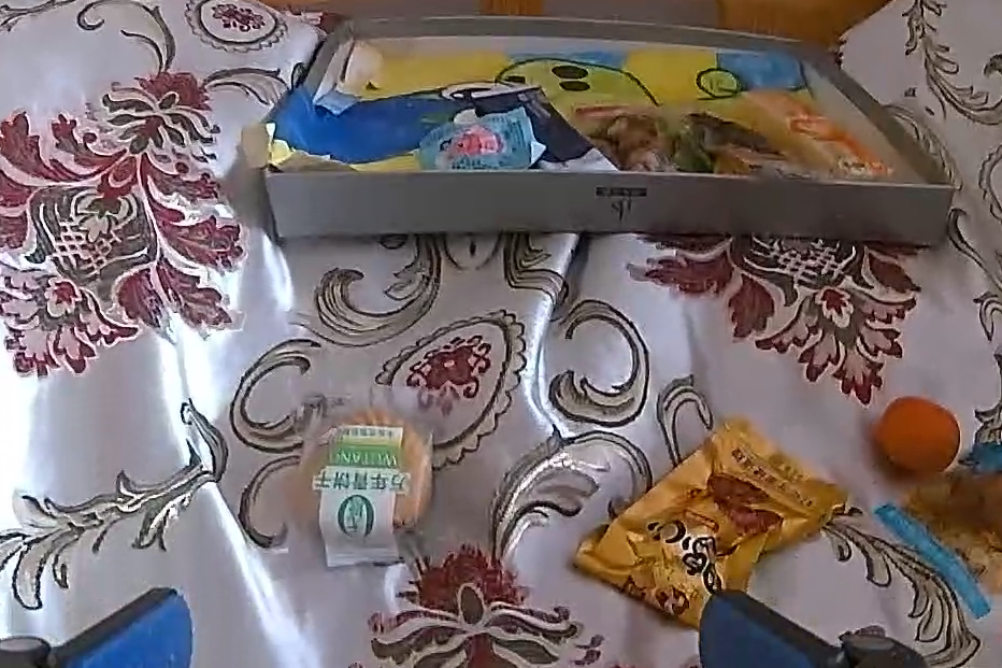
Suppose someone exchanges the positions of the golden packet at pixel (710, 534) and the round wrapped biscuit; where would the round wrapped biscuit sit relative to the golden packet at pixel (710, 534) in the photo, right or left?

right

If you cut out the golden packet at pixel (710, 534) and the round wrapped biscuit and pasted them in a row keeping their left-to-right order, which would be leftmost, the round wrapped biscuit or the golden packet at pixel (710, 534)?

the round wrapped biscuit

